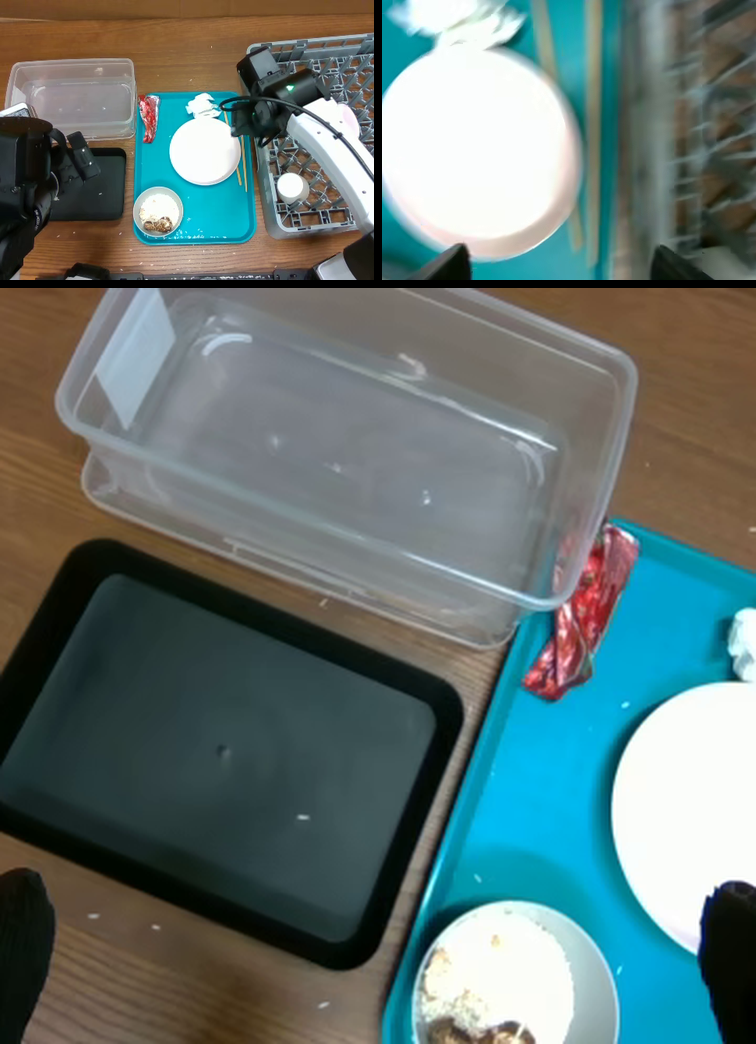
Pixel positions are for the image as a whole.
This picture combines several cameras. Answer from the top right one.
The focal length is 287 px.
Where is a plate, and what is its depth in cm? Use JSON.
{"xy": [475, 154], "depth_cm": 26.3}
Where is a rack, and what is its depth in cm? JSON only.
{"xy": [724, 132], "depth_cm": 22.8}
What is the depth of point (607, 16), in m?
0.220
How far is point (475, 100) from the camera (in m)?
0.248
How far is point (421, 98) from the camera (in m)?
0.247
